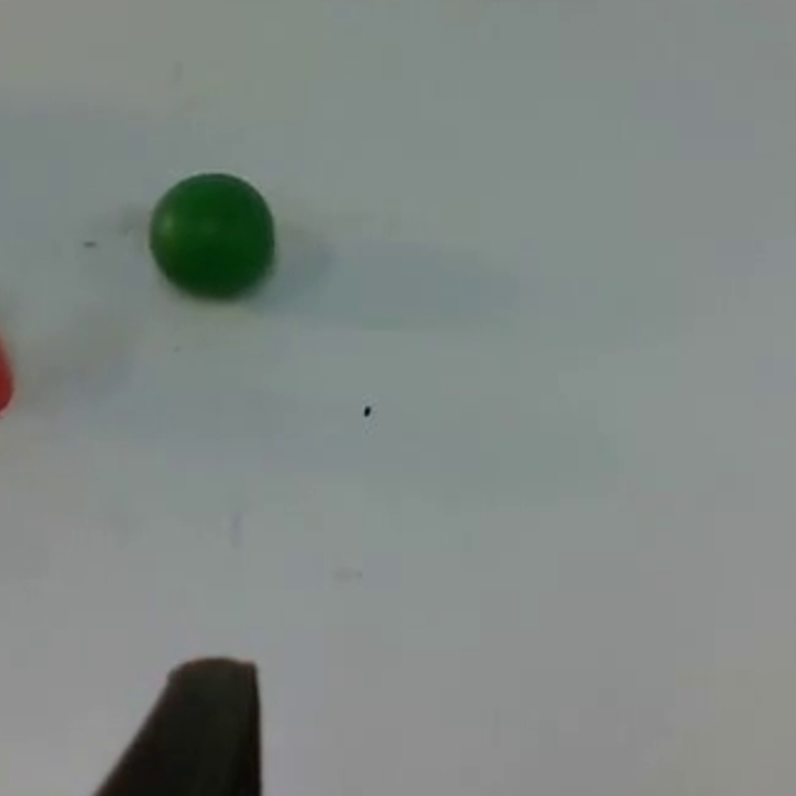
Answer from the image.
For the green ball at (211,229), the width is 42 mm.
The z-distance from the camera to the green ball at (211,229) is 510 mm.
